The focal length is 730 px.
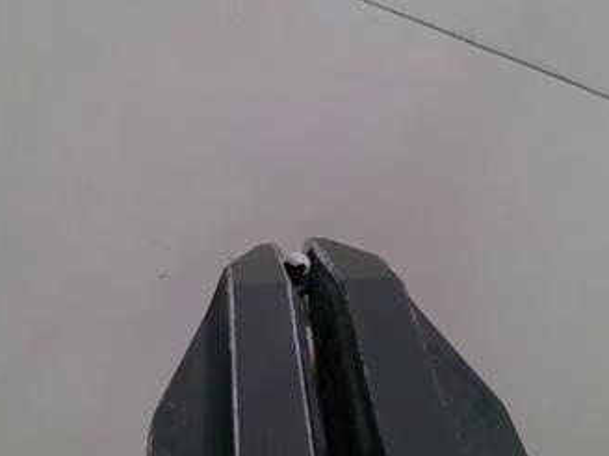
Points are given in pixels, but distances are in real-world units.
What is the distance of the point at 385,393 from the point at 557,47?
0.615ft

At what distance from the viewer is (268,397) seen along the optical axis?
0.065 metres

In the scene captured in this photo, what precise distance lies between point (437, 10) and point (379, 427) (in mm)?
199

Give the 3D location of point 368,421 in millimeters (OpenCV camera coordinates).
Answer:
(5, 17, 65)

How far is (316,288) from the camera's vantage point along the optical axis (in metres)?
0.084

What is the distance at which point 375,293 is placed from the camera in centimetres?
7.8

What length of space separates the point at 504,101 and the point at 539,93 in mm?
10

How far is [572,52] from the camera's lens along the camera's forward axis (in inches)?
8.88

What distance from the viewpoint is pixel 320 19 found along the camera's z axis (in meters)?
0.241

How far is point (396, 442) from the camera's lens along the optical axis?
0.205ft

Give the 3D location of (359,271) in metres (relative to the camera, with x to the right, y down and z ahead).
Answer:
(0.006, 0.005, 0.082)

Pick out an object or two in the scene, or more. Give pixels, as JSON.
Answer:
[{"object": "tiny screw", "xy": [296, 258]}]

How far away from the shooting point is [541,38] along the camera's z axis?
0.230m

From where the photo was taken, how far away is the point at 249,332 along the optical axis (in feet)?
0.235
